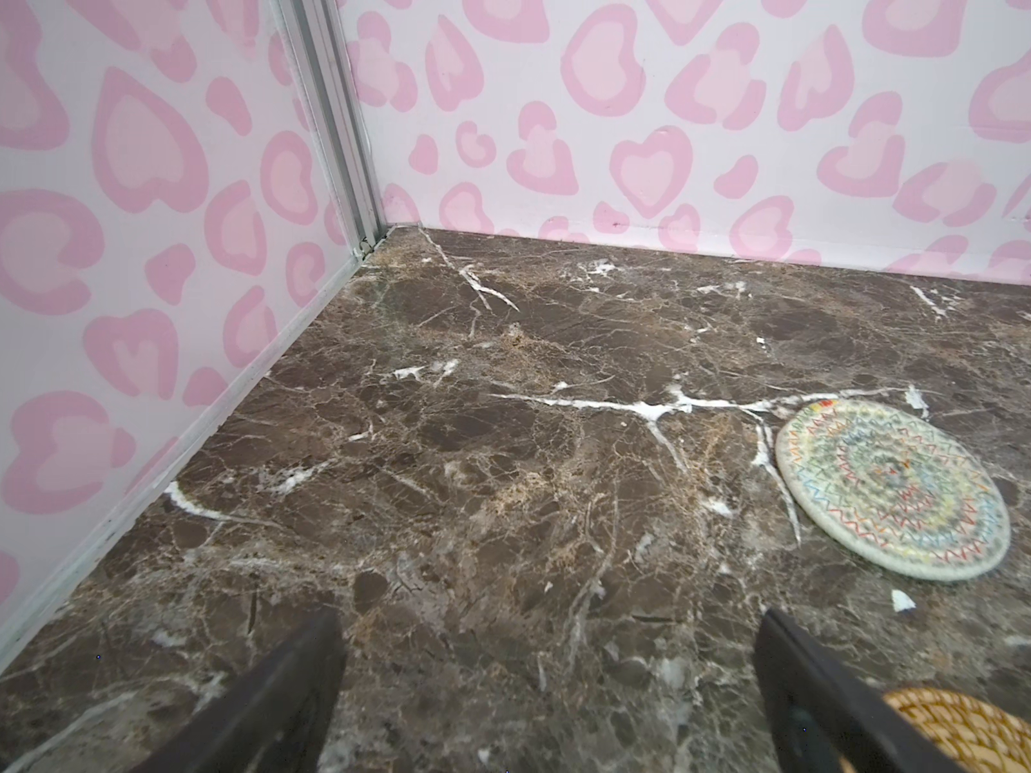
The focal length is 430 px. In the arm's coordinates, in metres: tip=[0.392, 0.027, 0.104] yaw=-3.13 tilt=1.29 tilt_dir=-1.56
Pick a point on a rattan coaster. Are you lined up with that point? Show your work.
Rattan coaster: at (961, 734)
Where the gripper would land, going straight down: (538, 740)
Gap right in the image: about 0.154 m
Gap up in the image: about 0.000 m
Image right, in the arm's axes = (cos(yaw), sin(yaw)) = (cos(-3.13), sin(-3.13)) = (-1.000, -0.012)
Image up, in the arm's axes = (-sin(yaw), cos(yaw)) = (0.012, -1.000)
Move = gap right * image right + gap up * image up = 0.154 * (-1.000, -0.012) + 0.000 * (0.012, -1.000) = (-0.154, -0.002) m
Target = tip + move = (0.392, 0.027) + (-0.154, -0.002) = (0.238, 0.025) m
Length of the move = sqrt((-0.154)^2 + (-0.002)^2) = 0.154 m
Lined up (within 0.02 m)? 0.154 >= 0.02, so no
